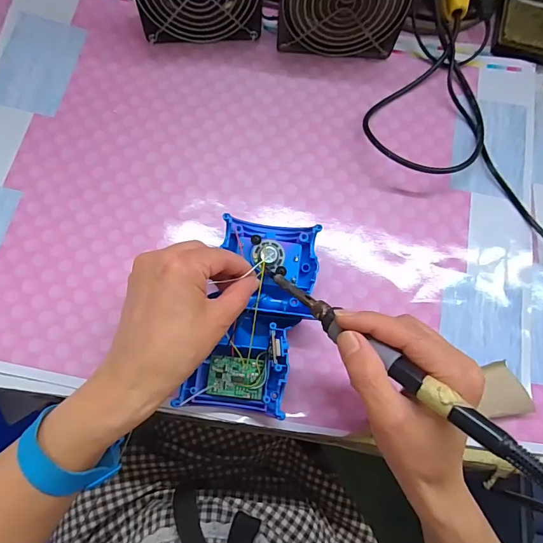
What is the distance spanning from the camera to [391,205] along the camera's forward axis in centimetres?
38.0

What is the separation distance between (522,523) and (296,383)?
1.853ft

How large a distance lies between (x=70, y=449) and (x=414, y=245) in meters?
0.312

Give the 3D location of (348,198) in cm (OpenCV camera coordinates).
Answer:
(7.1, -6.8, 37.7)

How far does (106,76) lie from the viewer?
1.337 feet

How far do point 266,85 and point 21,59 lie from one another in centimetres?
24.9

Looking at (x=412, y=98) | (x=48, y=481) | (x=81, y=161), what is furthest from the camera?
(x=412, y=98)

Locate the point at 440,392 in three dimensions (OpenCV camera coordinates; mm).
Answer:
(91, 66, 217)

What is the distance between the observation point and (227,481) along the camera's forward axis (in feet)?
1.463

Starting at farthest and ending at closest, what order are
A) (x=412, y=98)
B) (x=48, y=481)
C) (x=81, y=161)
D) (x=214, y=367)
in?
(x=412, y=98), (x=81, y=161), (x=214, y=367), (x=48, y=481)

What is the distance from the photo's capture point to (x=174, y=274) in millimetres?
236

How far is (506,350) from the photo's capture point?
0.343 m

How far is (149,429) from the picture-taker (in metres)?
0.473

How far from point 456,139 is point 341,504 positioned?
1.365ft

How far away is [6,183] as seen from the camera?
1.186ft

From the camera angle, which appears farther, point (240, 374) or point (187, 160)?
point (187, 160)

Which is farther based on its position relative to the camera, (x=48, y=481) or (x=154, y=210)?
(x=154, y=210)

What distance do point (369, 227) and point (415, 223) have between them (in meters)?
0.045

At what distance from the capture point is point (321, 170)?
38.5 cm

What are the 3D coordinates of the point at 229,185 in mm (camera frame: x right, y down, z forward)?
(-40, -82, 379)

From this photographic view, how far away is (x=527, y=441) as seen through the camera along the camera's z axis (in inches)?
13.20

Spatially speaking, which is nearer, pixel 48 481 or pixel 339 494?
pixel 48 481

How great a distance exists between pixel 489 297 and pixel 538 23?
302 mm
